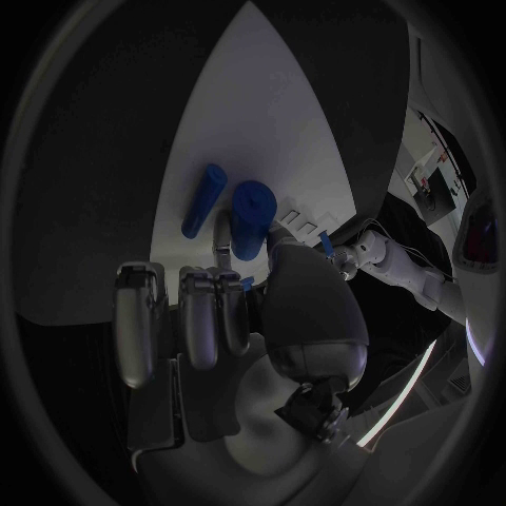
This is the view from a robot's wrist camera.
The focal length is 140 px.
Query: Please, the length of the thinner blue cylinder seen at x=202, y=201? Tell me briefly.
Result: I'd say 5 centimetres.
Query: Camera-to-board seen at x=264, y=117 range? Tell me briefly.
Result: 6 centimetres, roughly.
